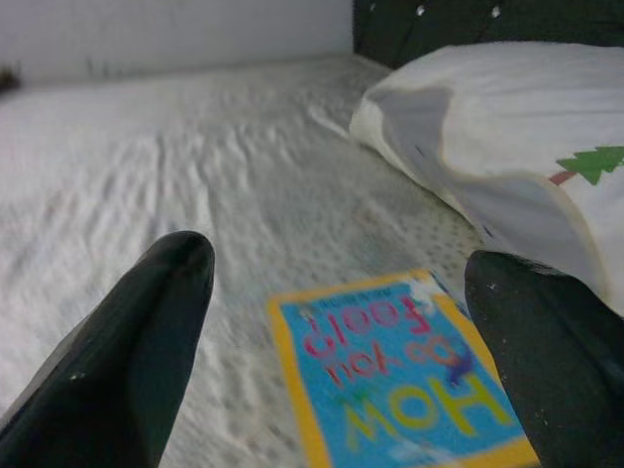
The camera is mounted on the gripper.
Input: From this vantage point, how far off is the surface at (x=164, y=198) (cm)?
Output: 57.4 cm
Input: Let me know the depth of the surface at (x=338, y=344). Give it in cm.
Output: 32.9 cm
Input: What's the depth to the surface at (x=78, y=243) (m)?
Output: 0.484 m
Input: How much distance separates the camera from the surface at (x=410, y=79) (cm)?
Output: 55.9 cm
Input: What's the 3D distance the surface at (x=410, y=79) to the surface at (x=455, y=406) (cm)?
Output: 43.7 cm
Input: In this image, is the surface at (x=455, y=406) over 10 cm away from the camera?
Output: yes
